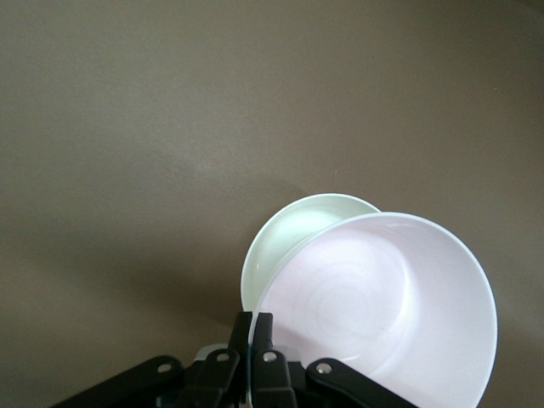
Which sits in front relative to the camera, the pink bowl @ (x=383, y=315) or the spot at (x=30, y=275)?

Looks like the pink bowl @ (x=383, y=315).

